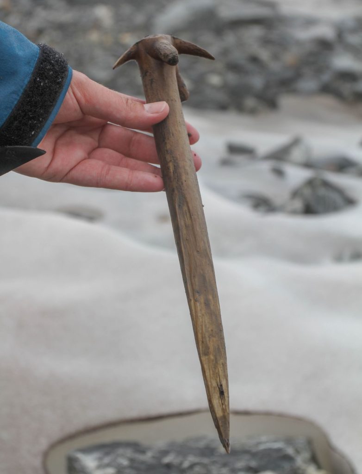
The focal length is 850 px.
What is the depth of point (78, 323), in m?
1.187
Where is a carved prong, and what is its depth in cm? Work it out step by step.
Position in the image: (190, 48)
Edges: (172, 41), (215, 58)
Apparent size = √((215 - 172)² + (58 - 41)²) = 46 px
Actual size ≈ 4.8 cm
Distance = focal length · actual size / apparent size = 850 · 4.8 / 46 = 88.7 cm
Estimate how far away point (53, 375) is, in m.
1.103
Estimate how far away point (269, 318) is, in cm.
120.3
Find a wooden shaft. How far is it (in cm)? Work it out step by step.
Position in the image: (191, 236)
Edges: (143, 51), (228, 449)
Apparent size = √((228 - 143)² + (449 - 51)²) = 407 px
Actual size ≈ 38.2 cm
Distance = focal length · actual size / apparent size = 850 · 38.2 / 407 = 79.8 cm
